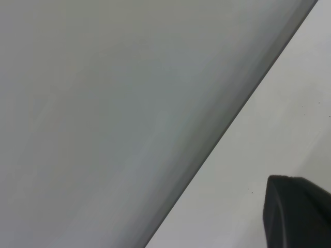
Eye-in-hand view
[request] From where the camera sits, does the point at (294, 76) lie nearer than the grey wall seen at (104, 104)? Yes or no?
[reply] No
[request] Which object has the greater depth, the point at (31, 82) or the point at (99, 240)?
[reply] point at (99, 240)
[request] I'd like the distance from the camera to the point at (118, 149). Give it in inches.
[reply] 23.6
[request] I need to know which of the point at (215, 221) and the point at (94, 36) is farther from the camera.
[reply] point at (215, 221)
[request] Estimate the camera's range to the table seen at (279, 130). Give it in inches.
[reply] 25.5
